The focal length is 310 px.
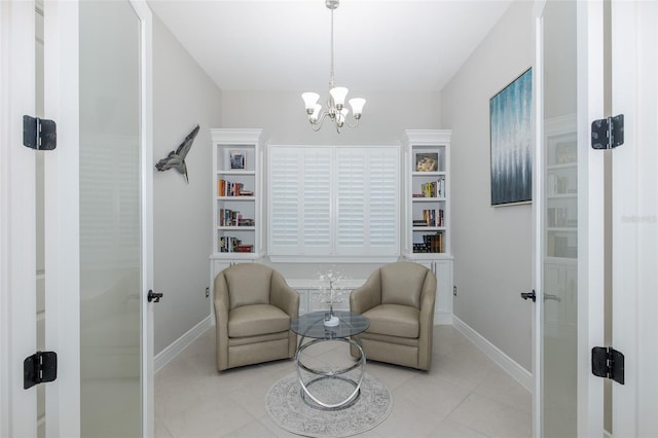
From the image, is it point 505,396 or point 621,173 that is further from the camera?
point 505,396

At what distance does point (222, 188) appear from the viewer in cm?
418

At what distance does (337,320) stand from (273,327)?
0.65 meters

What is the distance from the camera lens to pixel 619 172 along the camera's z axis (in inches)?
39.9

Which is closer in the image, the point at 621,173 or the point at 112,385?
the point at 621,173

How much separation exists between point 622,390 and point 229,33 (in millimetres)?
3696

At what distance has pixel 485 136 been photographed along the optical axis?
3.20 m

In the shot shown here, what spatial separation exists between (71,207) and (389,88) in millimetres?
4128

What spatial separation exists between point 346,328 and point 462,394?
3.31ft

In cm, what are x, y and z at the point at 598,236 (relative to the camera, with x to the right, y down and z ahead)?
(91, 6, 106)

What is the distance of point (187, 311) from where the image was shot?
3.44 m

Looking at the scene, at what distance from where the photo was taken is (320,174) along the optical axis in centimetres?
428

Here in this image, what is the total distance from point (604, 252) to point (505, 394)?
72.6 inches

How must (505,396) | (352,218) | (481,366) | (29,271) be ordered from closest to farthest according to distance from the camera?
(29,271) → (505,396) → (481,366) → (352,218)

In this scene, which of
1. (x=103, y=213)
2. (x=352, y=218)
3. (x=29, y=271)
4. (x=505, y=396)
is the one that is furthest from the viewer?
(x=352, y=218)

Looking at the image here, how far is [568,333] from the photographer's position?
123 cm

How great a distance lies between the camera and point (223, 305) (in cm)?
273

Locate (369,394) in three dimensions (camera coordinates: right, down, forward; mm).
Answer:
(311, 1344, 2400)

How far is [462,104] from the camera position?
3709 mm

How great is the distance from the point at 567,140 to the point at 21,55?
1.89m

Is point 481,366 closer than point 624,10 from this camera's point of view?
No

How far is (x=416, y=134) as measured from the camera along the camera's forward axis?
4.06 metres

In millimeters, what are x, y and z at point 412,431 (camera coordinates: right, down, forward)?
(533, 1349, 1990)
